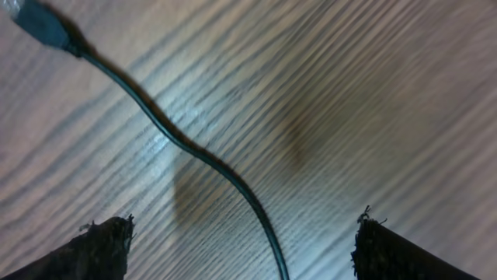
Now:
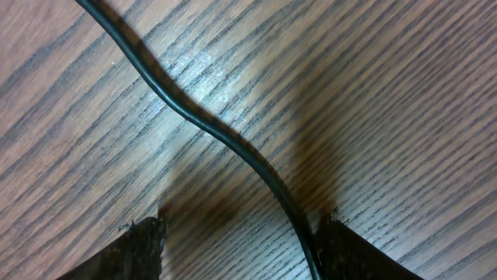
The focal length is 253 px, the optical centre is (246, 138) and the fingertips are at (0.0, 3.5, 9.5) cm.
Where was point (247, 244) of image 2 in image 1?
[225, 240]
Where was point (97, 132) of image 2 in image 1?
[117, 164]
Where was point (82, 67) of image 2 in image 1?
[108, 119]
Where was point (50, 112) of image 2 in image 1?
[83, 151]
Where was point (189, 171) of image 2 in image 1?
[184, 189]
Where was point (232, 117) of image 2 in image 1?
[213, 150]
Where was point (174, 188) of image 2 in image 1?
[172, 202]
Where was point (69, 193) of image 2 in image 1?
[94, 209]
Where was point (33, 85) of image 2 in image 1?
[71, 133]
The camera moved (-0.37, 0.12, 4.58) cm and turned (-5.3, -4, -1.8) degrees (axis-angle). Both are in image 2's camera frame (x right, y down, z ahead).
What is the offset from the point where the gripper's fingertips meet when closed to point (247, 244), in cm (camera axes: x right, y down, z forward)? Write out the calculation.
In image 1: (225, 240)
Lens distortion: small
Corrected for the turn = (225, 240) rotated by (5.3, 4, 1.8) degrees = (240, 213)
Parallax in y = 213 - 244 = -31 px
Pixels from centre = 213 - 138 = 75 px
Depth = (focal length · move down - pixels from centre · move ahead) / parallax = (253 · 0.12 - 75 · 4.58) / (-31) = (30.36 - 343.5) / (-31) = -313.14 / (-31) = 10.1 cm
Right of the camera = (x - centre x) · depth / focal length = (247 - 246) · 10.1 / 253 = 0.0 cm
Down from the camera = (y - centre y) · depth / focal length = (244 - 138) · 10.1 / 253 = 4.2 cm
Offset = (right, down, depth) - fingertips = (0.0, 4.2, 10.1) - (0.0, 3.5, 9.5) = (0.0, 0.7, 0.6) cm
If I closed now, would that point be between the fingertips? yes
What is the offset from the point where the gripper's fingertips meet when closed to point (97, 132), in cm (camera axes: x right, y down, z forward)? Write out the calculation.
In image 1: (117, 164)
Lens distortion: small
Corrected for the turn = (117, 164) rotated by (5.3, 4, 1.8) degrees = (139, 136)
Parallax in x = 139 - 97 = 42 px
Pixels from centre = 139 - 246 = -107 px
Depth = (focal length · move right - pixels from centre · move ahead) / parallax = (253 · (-0.37) - (-107) · 4.58) / 42 = (-93.61 - (-490.06)) / 42 = 396.45 / 42 = 9.4 cm
Right of the camera = (x - centre x) · depth / focal length = (97 - 246) · 9.4 / 253 = -5.5 cm
Down from the camera = (y - centre y) · depth / focal length = (132 - 138) · 9.4 / 253 = -0.2 cm
Offset = (right, down, depth) - fingertips = (-5.5, -0.2, 9.4) - (0.0, 3.5, 9.5) = (-5.5, -3.7, -0.1) cm
If I closed now, would that point be between the fingertips? no
